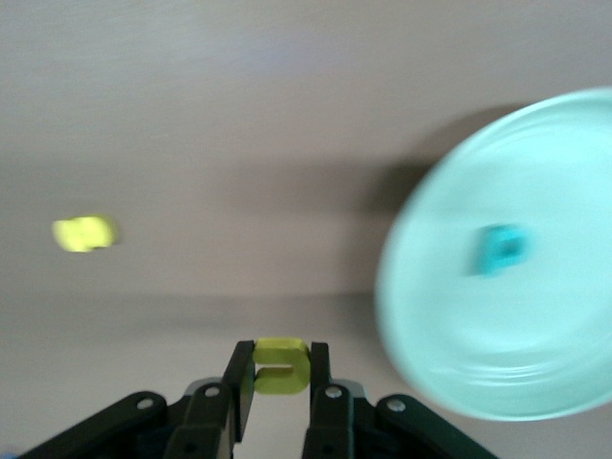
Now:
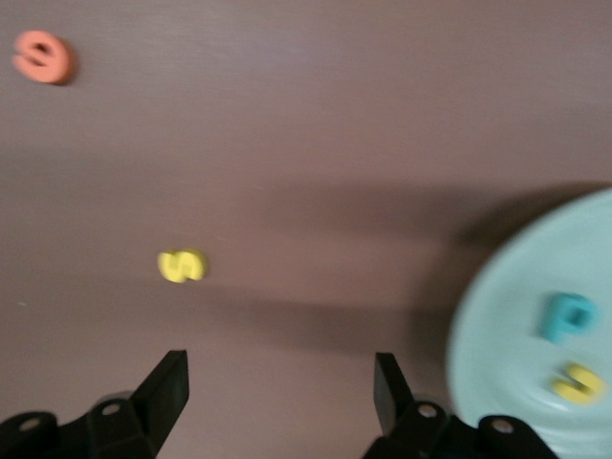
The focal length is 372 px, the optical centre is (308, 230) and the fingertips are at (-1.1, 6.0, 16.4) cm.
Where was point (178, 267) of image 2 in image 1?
[81, 234]
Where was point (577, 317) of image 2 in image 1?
[510, 248]
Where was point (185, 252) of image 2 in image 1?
[91, 217]
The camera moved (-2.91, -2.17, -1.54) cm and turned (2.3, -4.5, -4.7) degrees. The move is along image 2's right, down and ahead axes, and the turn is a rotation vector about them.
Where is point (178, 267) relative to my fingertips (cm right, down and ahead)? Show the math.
In image 1: (81, 234)
Lens distortion: small
With the camera's turn undone = (81, 234) rotated by (-2.3, 4.5, 4.7) degrees = (119, 232)
Disparity in x = 119 - 178 = -59 px
Pixels from centre = 119 - 308 = -189 px
Depth = (focal length * move right - pixels from centre * move ahead) / disparity = (372 * (-2.91) - (-189) * (-1.54)) / (-59) = (-1082.52 - 291.06) / (-59) = -1373.58 / (-59) = 23.3 cm
Right of the camera = (x - centre x) * depth / focal length = (178 - 308) * 23.3 / 372 = -8.1 cm
Down from the camera = (y - centre y) * depth / focal length = (267 - 230) * 23.3 / 372 = 2.3 cm
Offset = (right, down, depth) - fingertips = (-8.1, 2.3, 23.3) - (-1.1, 6.0, 16.4) = (-7.0, -3.7, 6.9) cm
Between the fingers? no
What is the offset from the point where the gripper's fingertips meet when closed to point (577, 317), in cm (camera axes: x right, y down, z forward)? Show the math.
In image 1: (510, 248)
Lens distortion: small
With the camera's turn undone = (510, 248) rotated by (-2.3, 4.5, 4.7) degrees = (547, 283)
Disparity in y = 283 - 317 = -34 px
Pixels from centre = 283 - 230 = 53 px
Depth = (focal length * move down - pixels from centre * move ahead) / disparity = (372 * (-2.17) - 53 * (-1.54)) / (-34) = (-807.24 - (-81.62)) / (-34) = -725.62 / (-34) = 21.3 cm
Right of the camera ≈ 15.6 cm
Down from the camera ≈ 5.1 cm
Offset = (right, down, depth) - fingertips = (15.6, 5.1, 21.3) - (-1.1, 6.0, 16.4) = (16.7, -0.9, 4.9) cm
Between the fingers? no
